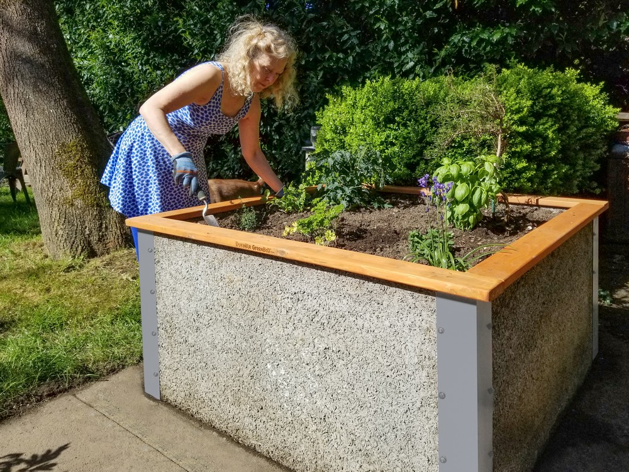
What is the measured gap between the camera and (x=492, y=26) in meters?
4.55

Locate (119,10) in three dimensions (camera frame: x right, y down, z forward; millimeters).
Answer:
(-2271, -2630, 6504)

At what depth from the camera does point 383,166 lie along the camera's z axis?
3.43 m

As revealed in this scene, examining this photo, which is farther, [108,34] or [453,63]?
[108,34]

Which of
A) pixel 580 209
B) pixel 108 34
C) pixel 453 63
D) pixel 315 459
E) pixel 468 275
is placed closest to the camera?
pixel 468 275

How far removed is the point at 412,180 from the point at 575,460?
2137 millimetres

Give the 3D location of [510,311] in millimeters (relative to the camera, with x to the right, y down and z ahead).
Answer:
(701, 269, 1996)

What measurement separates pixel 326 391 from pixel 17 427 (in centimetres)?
167

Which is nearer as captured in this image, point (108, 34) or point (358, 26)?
point (358, 26)

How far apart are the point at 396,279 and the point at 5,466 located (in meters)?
1.95

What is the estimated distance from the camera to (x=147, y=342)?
2.98m

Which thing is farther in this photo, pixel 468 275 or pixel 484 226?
pixel 484 226

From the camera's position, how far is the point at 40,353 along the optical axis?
3316mm

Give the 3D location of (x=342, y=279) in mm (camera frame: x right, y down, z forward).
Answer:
(103, 161, 2059)

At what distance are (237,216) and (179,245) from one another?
1.96ft

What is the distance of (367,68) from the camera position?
5043 mm

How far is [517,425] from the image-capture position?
213cm

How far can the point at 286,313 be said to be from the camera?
2.28m

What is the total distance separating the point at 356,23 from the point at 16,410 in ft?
13.6

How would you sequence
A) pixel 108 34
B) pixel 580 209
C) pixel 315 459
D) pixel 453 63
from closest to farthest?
pixel 315 459 → pixel 580 209 → pixel 453 63 → pixel 108 34

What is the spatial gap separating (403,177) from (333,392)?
2043 millimetres

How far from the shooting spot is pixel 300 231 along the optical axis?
2.72 m

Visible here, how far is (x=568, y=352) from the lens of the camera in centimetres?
268
